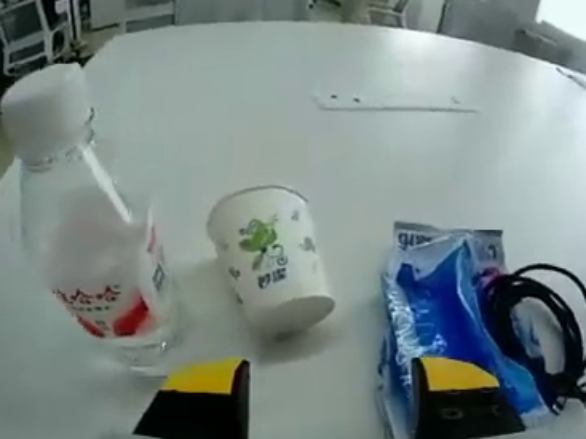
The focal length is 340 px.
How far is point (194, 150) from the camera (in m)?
0.347
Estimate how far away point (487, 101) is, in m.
0.596
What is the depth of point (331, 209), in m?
0.306
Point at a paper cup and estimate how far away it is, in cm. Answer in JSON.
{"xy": [270, 257], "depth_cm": 18.5}
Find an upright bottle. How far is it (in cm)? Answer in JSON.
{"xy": [85, 233], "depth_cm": 9.4}
